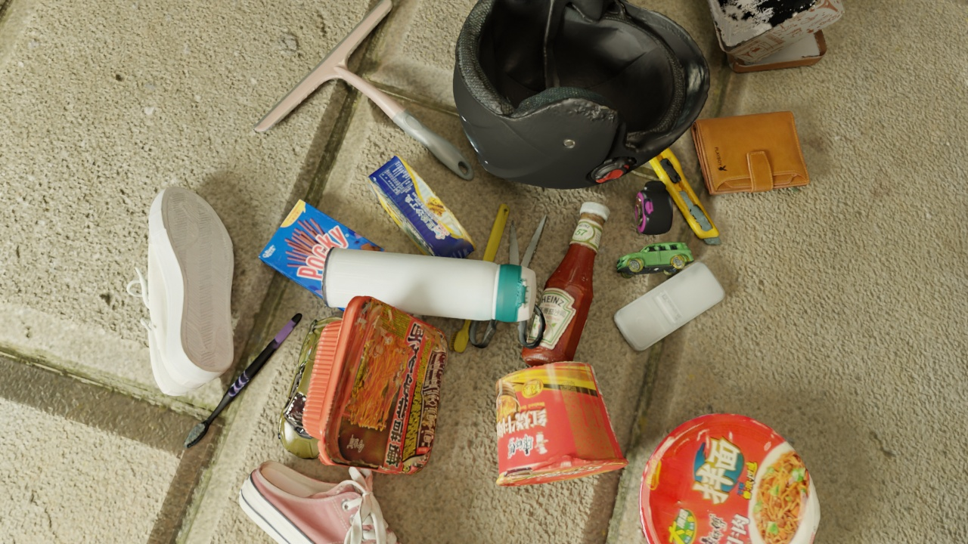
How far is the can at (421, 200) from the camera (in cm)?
80.4
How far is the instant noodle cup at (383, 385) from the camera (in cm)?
72.0
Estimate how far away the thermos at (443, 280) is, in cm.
74.9
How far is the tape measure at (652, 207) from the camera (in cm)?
83.5
